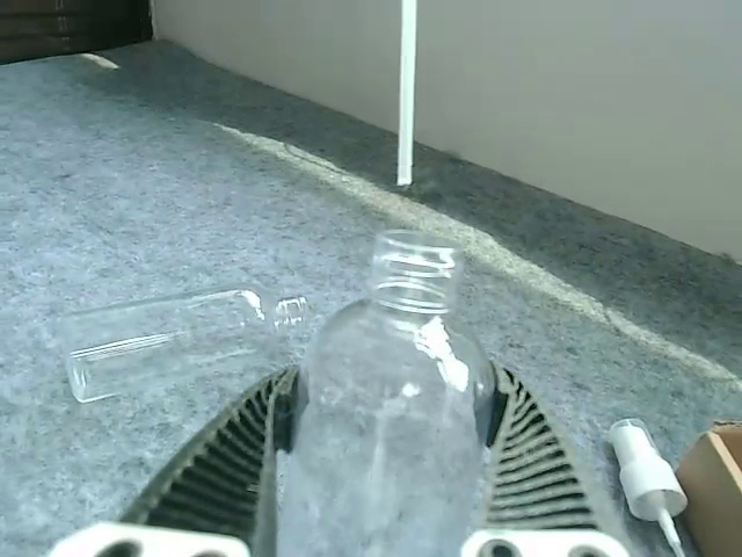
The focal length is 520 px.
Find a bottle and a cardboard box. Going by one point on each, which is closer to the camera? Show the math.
Bottle: pixel (398, 380), depth ≈ 9.6 cm
Cardboard box: pixel (710, 472), depth ≈ 21.1 cm
Depths: 9.6 < 21.1
Closer: bottle
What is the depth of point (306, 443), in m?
0.102
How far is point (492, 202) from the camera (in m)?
0.438
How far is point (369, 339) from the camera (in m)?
0.099
